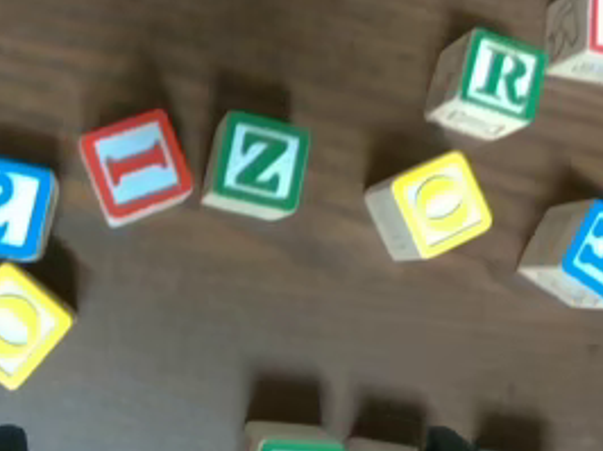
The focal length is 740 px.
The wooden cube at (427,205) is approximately 38 mm in width.
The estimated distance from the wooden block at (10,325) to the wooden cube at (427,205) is 146 mm.
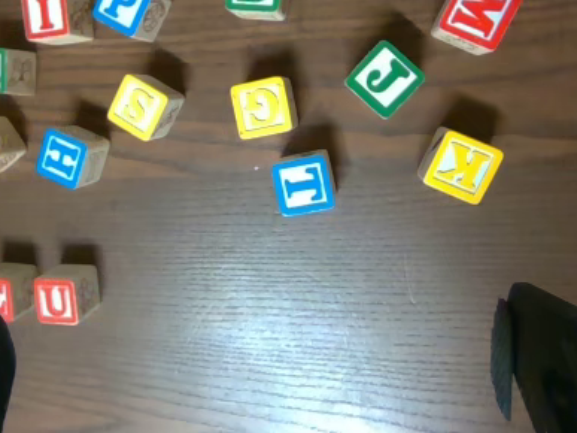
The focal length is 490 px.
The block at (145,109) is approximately 37 mm in width.
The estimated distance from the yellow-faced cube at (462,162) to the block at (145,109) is 175 mm.
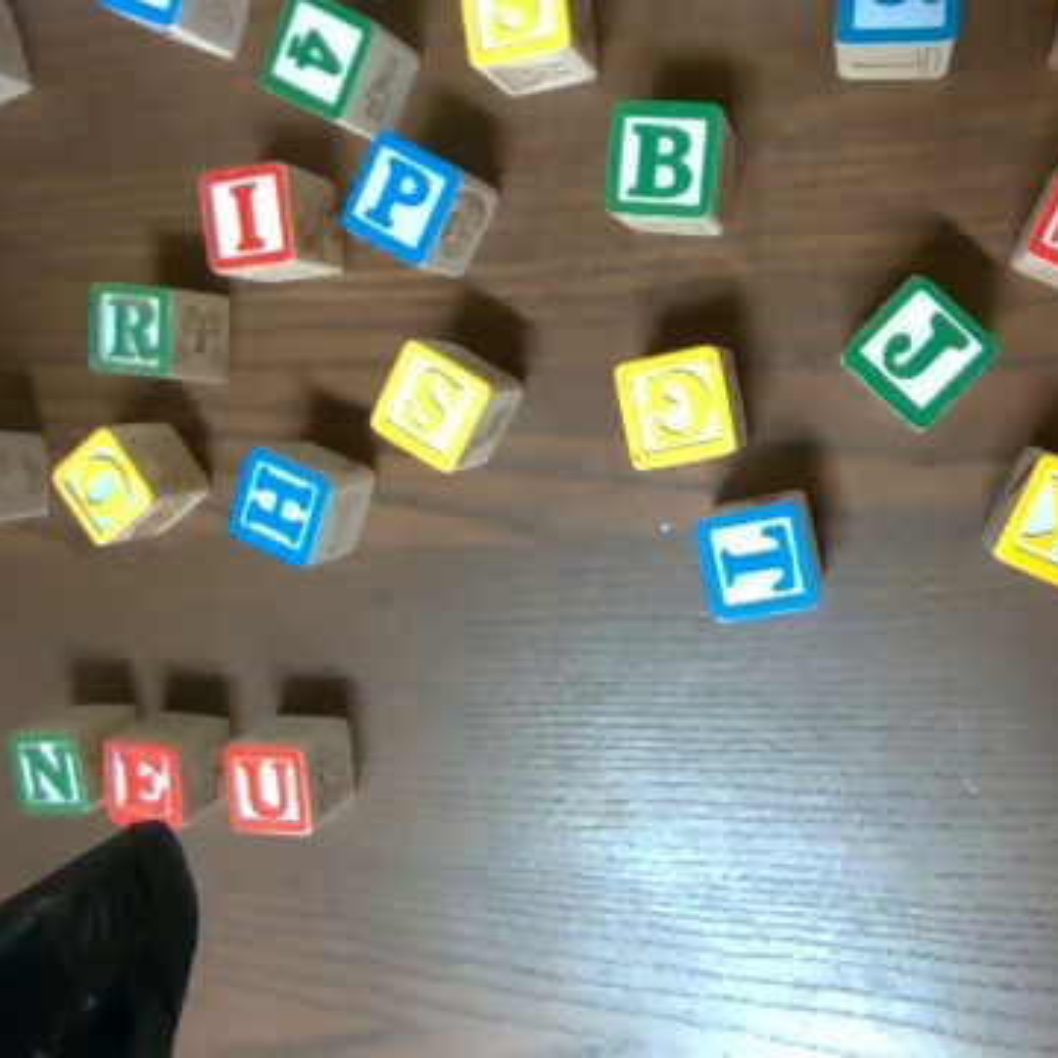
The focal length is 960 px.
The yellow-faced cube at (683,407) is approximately 32 mm in width.
